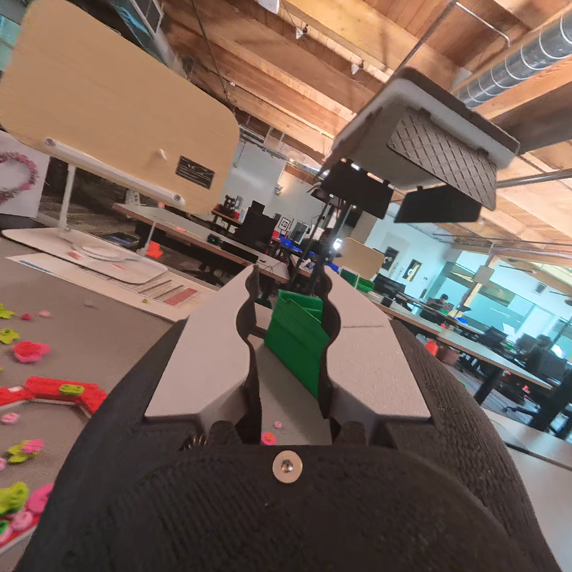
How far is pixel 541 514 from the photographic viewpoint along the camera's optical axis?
0.364 meters

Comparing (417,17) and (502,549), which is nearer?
(502,549)

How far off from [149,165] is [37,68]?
0.607 feet

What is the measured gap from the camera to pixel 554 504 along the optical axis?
40.9 centimetres

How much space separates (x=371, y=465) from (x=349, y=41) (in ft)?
12.873

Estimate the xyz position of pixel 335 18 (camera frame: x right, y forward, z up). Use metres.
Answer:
(0.526, 2.745, 2.841)

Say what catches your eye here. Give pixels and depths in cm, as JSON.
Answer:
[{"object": "green bin", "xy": [298, 335], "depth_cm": 40.1}]

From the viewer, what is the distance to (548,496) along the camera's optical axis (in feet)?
1.393

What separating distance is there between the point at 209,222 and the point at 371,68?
305.7 centimetres

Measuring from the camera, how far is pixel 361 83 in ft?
12.835

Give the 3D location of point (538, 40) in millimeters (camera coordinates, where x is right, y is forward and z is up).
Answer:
(1561, 1577, 1516)

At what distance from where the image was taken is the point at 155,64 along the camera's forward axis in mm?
472

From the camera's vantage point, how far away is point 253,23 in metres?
3.728

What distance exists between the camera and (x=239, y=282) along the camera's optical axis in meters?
0.117

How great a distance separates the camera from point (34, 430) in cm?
18.3

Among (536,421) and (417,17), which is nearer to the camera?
(536,421)

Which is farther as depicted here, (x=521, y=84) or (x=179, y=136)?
(x=521, y=84)

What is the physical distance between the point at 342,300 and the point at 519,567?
7.8cm
